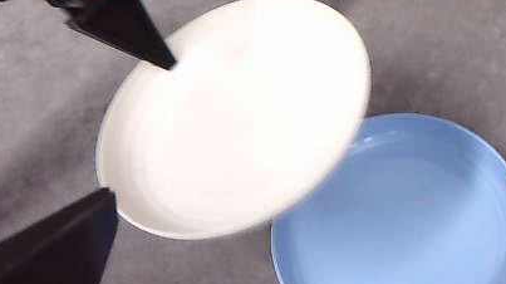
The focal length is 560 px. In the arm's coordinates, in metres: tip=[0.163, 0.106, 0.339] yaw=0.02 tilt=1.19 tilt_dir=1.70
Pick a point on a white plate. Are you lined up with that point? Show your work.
White plate: at (236, 114)
Spot straight below the gripper: below the image
Offset right in the image ~ -0.115 m
Offset up in the image ~ 0.207 m
Image right, in the arm's axes = (cos(yaw), sin(yaw)) = (cos(0.02), sin(0.02)) = (1.000, 0.020)
Image up, in the arm's axes = (-sin(yaw), cos(yaw)) = (-0.020, 1.000)
Move = offset right * image right + offset up * image up = -0.115 * (1.000, 0.020) + 0.207 * (-0.020, 1.000) = (-0.119, 0.205) m
New position = tip + move = (0.163, 0.106) + (-0.119, 0.205) = (0.044, 0.311) m
Length of the move = sqrt((-0.119)**2 + 0.205**2) = 0.237 m
Lined up (within 0.02 m)? 0.237 >= 0.02, so no
